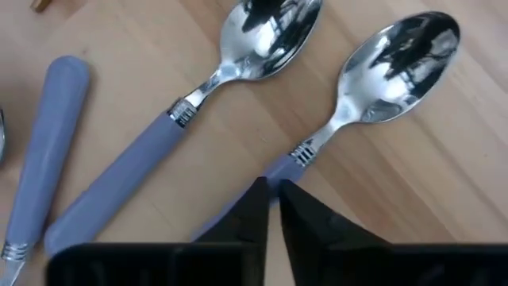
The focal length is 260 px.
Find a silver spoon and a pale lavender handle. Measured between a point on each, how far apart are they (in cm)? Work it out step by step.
Silver spoon: at (268, 25), depth ≈ 10.2 cm
Pale lavender handle: at (85, 218), depth ≈ 10.3 cm
Offset across the image ≈ 10.7 cm
Depth offset = 10.3 - 10.2 = 0.1 cm
Total distance = √(offset across the image² + depth offset²) = √(10.7² + 0.1²) = 10.7 cm
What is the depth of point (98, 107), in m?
0.10
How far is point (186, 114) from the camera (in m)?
0.10
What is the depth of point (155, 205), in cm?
10.8
